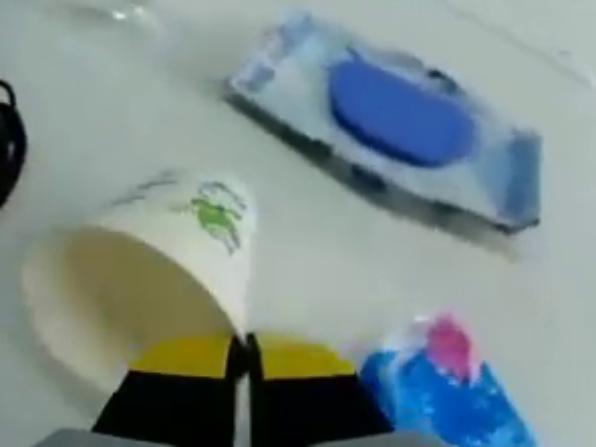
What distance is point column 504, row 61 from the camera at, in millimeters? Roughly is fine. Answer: 344mm
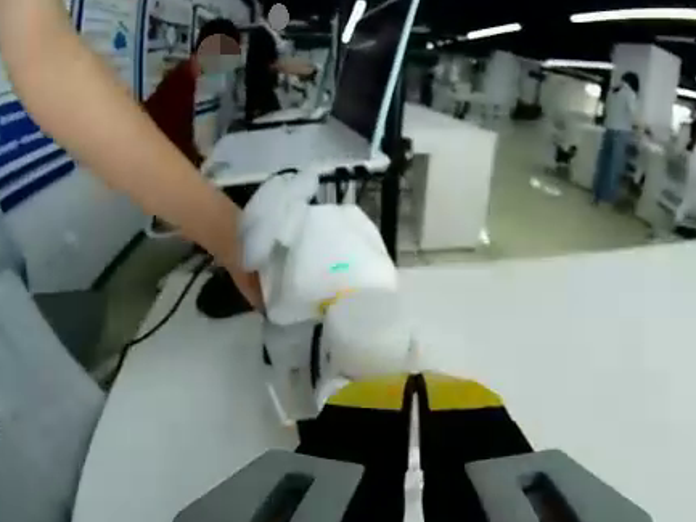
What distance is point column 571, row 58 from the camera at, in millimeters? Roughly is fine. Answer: 3967mm
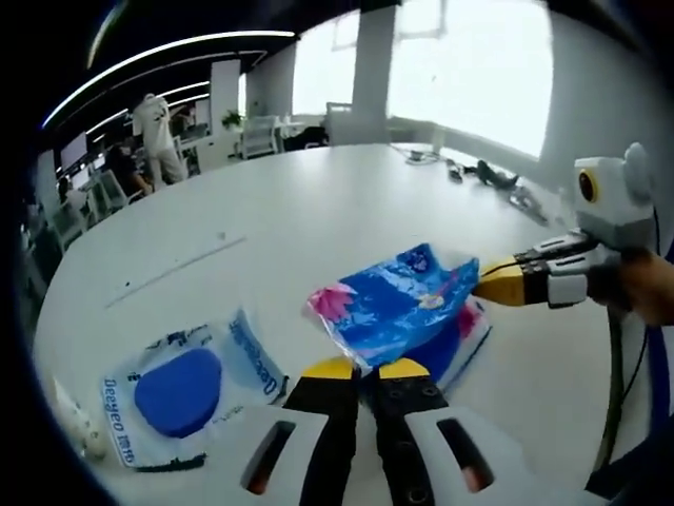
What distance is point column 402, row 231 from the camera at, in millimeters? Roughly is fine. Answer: 374mm
